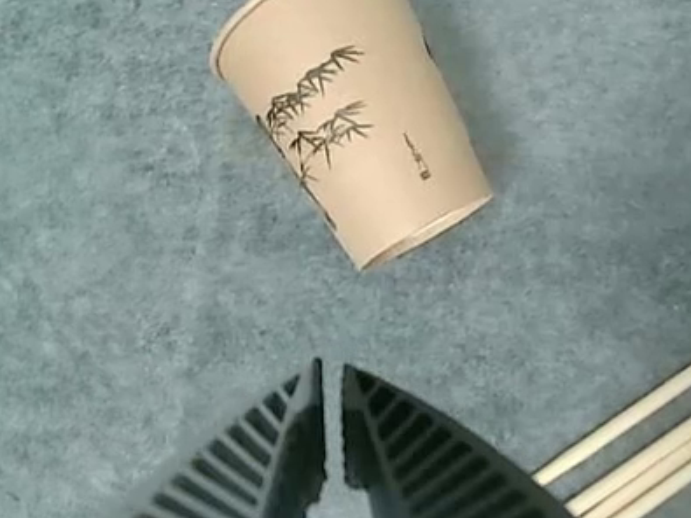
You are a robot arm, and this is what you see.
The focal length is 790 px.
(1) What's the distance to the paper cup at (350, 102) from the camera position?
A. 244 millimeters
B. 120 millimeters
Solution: A
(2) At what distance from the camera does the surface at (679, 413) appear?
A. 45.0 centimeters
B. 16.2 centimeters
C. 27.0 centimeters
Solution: C
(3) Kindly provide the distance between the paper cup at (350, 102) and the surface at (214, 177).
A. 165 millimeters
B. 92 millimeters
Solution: B
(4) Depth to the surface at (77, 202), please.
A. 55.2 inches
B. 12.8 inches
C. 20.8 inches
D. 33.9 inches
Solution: B
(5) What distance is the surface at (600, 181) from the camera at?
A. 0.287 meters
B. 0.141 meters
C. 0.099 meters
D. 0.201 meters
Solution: A
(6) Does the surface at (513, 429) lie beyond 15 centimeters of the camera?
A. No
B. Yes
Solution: B
